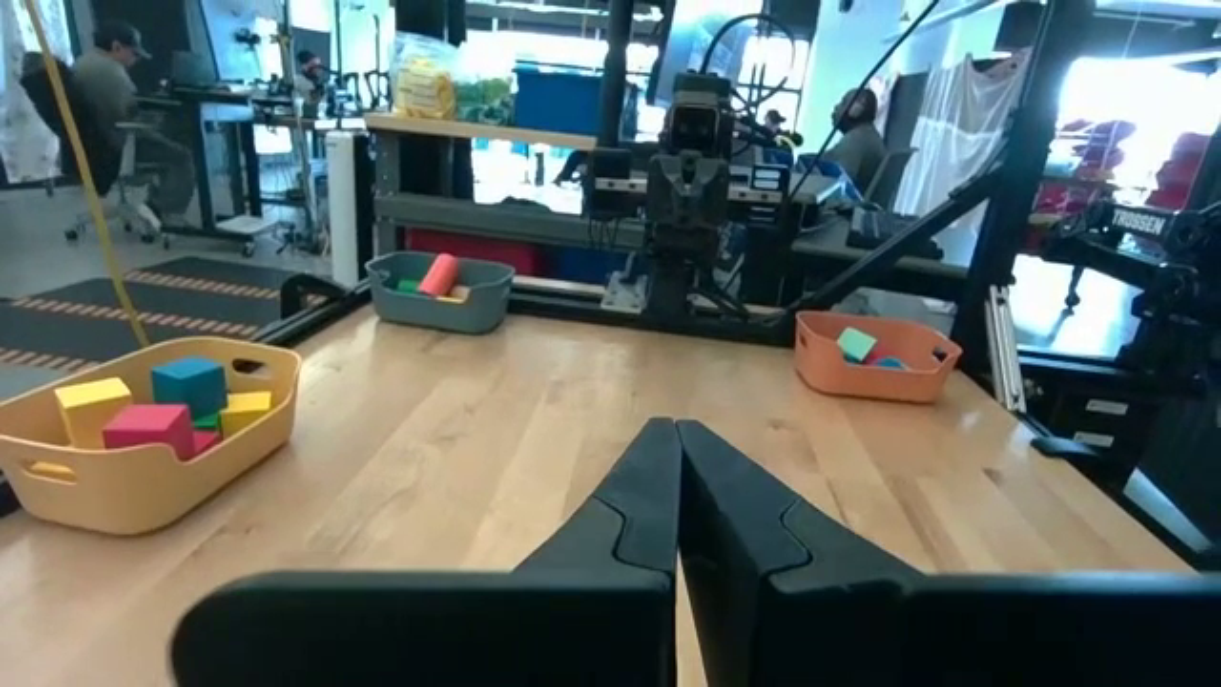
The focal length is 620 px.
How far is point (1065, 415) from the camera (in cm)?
74.5
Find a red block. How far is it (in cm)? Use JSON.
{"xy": [205, 437], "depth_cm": 37.6}
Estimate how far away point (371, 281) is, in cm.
68.2
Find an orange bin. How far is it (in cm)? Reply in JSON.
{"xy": [912, 342], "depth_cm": 68.7}
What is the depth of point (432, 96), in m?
2.254
